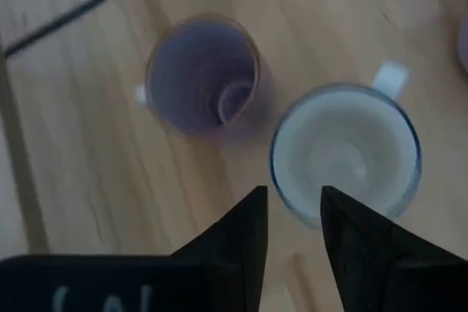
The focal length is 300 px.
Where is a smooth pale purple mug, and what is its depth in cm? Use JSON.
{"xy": [203, 89], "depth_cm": 26.2}
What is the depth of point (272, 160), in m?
0.179
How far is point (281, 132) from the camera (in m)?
0.179
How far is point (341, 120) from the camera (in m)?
0.203
